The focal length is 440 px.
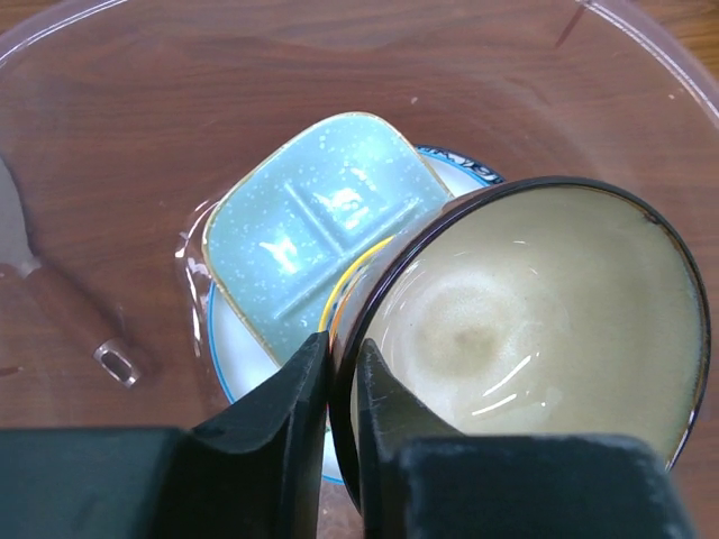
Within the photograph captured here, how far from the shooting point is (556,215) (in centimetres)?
13.6

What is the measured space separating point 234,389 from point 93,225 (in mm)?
183

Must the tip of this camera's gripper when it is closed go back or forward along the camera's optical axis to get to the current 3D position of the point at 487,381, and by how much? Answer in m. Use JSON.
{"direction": "forward", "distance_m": 0.025}

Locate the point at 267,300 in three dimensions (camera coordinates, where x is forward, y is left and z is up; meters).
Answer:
(0.252, 0.057, -0.016)

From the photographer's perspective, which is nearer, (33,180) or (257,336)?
(257,336)

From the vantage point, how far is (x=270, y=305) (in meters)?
0.251

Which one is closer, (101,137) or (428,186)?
(428,186)

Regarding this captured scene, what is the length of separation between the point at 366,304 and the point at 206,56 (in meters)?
0.311

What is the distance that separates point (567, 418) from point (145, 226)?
0.306 meters

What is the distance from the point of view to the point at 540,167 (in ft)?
1.060

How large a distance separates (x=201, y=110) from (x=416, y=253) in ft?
0.937

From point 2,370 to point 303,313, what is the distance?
0.817 feet

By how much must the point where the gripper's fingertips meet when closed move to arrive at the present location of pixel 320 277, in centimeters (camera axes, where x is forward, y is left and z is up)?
(11.0, 1.9, 2.2)

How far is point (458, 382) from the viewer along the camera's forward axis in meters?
0.172

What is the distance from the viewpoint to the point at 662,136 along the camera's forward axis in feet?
1.056

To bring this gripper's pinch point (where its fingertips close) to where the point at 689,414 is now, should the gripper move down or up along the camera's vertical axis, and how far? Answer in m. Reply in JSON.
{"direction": "down", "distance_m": 0.023}

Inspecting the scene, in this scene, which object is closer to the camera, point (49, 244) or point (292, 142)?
point (292, 142)

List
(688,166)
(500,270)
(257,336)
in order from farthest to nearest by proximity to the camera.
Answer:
1. (688,166)
2. (257,336)
3. (500,270)

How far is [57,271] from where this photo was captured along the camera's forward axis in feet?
1.065

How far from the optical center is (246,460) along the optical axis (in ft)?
0.198

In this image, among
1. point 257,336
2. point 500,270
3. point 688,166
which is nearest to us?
point 500,270

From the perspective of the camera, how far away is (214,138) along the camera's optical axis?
1.087 ft

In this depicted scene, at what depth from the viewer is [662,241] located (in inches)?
5.30

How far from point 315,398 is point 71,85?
36.4 cm

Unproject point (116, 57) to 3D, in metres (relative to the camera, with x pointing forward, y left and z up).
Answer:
(0.338, 0.196, 0.168)

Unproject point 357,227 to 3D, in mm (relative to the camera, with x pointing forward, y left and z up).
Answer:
(260, 5, 27)

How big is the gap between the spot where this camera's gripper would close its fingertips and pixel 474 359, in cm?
5.7
